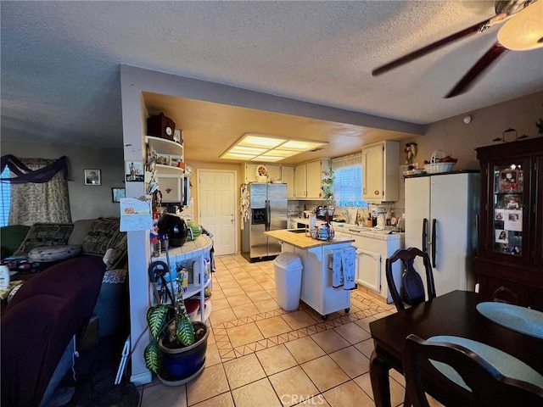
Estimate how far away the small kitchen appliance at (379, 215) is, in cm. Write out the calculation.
Edges: (380, 204), (379, 229)
Real size: about 39.2 cm
Size in the image = sqrt((380 - 379)^2 + (229 - 204)^2) = 25 px
Focal length: about 220 px
Distance = focal length * real size / size in the image = 220 * 39.2 / 25 = 345.0 cm
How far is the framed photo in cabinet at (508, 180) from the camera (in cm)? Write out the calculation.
Edges: (509, 168), (509, 192)
Real size: about 21.7 cm
Size in the image = 192 - 168 = 24 px
Distance = focal length * real size / size in the image = 220 * 21.7 / 24 = 198.9 cm
